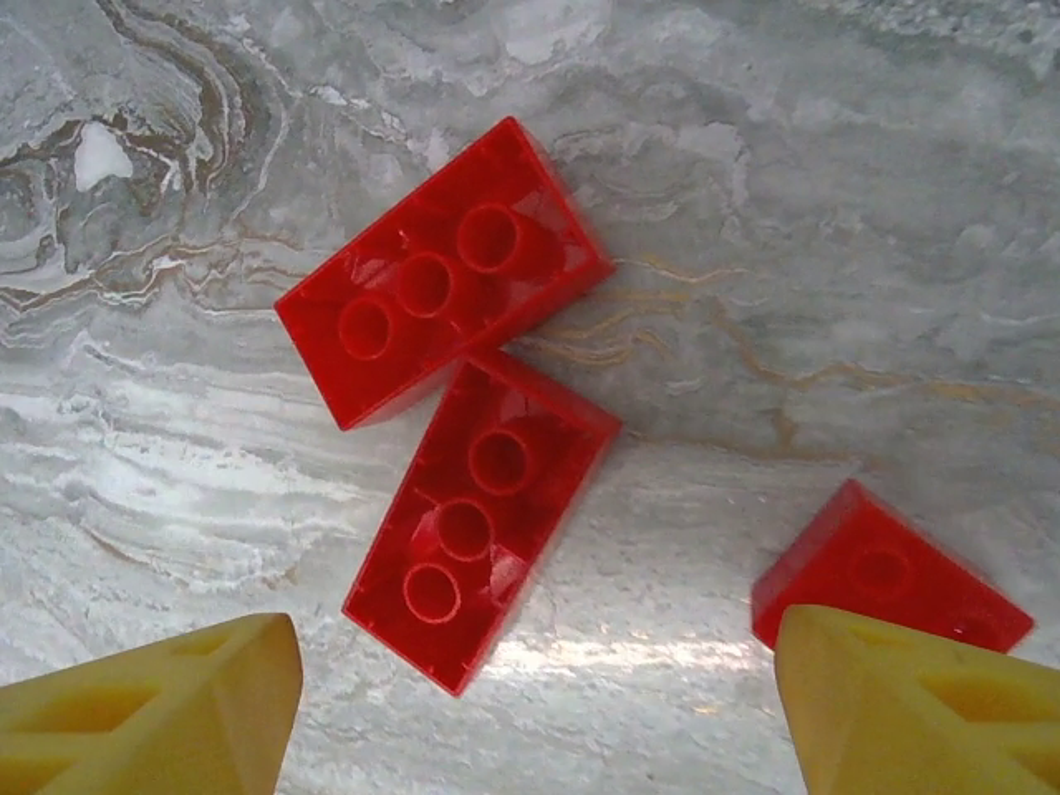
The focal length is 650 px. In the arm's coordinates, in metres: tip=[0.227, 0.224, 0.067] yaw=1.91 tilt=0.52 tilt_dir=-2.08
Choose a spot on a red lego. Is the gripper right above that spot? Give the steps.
Red lego: pixel (514, 443)
Where the gripper would land: (621, 546)
Error right in the image ≈ -0.016 m
Error up in the image ≈ 0.024 m
Image right, in the arm's axes = (cos(yaw), sin(yaw)) = (cos(1.91), sin(1.91)) = (-0.333, 0.943)
Image up, in the arm's axes = (-sin(yaw), cos(yaw)) = (-0.943, -0.333)
Move = error right × image right + error up × image up = -0.016 × (-0.333, 0.943) + 0.024 × (-0.943, -0.333) = (-0.017, -0.023) m
Target = tip + move = (0.227, 0.224) + (-0.017, -0.023) = (0.210, 0.201) m
Length of the move = √((-0.017)² + (-0.023)²) = 0.029 m
Lined up (within 0.02 m)? 0.029 ≥ 0.02, so no
